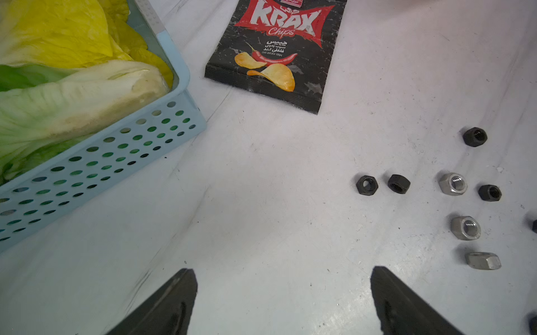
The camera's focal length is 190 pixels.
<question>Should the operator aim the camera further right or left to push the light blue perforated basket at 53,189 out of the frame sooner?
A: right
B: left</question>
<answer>A</answer>
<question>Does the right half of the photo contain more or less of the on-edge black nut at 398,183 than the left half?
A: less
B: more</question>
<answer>B</answer>
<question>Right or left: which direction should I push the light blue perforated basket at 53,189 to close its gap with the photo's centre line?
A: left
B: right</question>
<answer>B</answer>
